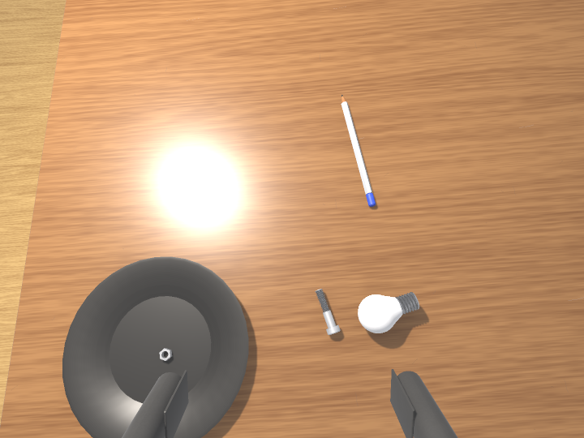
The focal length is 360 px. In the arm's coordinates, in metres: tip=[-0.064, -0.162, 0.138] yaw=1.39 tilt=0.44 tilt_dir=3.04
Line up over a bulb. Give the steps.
Bulb: pixel (384, 311)
Going straight down, the gripper lands at: (296, 358)
Error right in the picture ≈ 0.078 m
Error up in the picture ≈ 0.041 m
Picture right, in the arm's axes = (cos(yaw), sin(yaw)) = (cos(1.39), sin(1.39)) = (0.180, 0.984)
Picture up, in the arm's axes = (-sin(yaw), cos(yaw)) = (-0.984, 0.180)
Move = error right × picture right + error up × picture up = 0.078 × (0.180, 0.984) + 0.041 × (-0.984, 0.180) = (-0.026, 0.084) m
New position = tip + move = (-0.064, -0.162) + (-0.026, 0.084) = (-0.090, -0.078) m
Distance to move = √((-0.026)² + 0.084²) = 0.088 m
Lined up before moving (within 0.02 m)? 0.088 ≥ 0.02, so no
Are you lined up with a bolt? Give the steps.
Bolt: pixel (327, 314)
Going straight down, the gripper lands at: (296, 358)
Error right in the picture ≈ 0.029 m
Error up in the picture ≈ 0.039 m
Picture right, in the arm's axes = (cos(yaw), sin(yaw)) = (cos(1.39), sin(1.39)) = (0.180, 0.984)
Picture up, in the arm's axes = (-sin(yaw), cos(yaw)) = (-0.984, 0.180)
Move = error right × picture right + error up × picture up = 0.029 × (0.180, 0.984) + 0.039 × (-0.984, 0.180) = (-0.033, 0.036) m
New position = tip + move = (-0.064, -0.162) + (-0.033, 0.036) = (-0.097, -0.126) m
Distance to move = √((-0.033)² + 0.036²) = 0.049 m
Lined up (within 0.02 m)? 0.049 ≥ 0.02, so no
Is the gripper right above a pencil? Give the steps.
Pencil: pixel (358, 153)
Going straight down, the gripper lands at: (296, 358)
Error right in the picture ≈ 0.069 m
Error up in the picture ≈ 0.206 m
Picture right, in the arm's axes = (cos(yaw), sin(yaw)) = (cos(1.39), sin(1.39)) = (0.180, 0.984)
Picture up, in the arm's axes = (-sin(yaw), cos(yaw)) = (-0.984, 0.180)
Move = error right × picture right + error up × picture up = 0.069 × (0.180, 0.984) + 0.206 × (-0.984, 0.180) = (-0.190, 0.105) m
New position = tip + move = (-0.064, -0.162) + (-0.190, 0.105) = (-0.254, -0.057) m
Distance to move = √((-0.190)² + 0.105²) = 0.217 m
Lined up (within 0.02 m)? 0.217 ≥ 0.02, so no
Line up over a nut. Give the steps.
Nut: pixel (162, 354)
Going straight down, the gripper lands at: (296, 358)
Error right in the picture ≈ -0.124 m
Error up in the picture ≈ 0.005 m
Picture right, in the arm's axes = (cos(yaw), sin(yaw)) = (cos(1.39), sin(1.39)) = (0.180, 0.984)
Picture up, in the arm's axes = (-sin(yaw), cos(yaw)) = (-0.984, 0.180)
Move = error right × picture right + error up × picture up = -0.124 × (0.180, 0.984) + 0.005 × (-0.984, 0.180) = (-0.027, -0.121) m
New position = tip + move = (-0.064, -0.162) + (-0.027, -0.121) = (-0.091, -0.283) m
Distance to move = √((-0.027)² + (-0.121)²) = 0.124 m
Lined up before moving (within 0.02 m)? 0.124 ≥ 0.02, so no
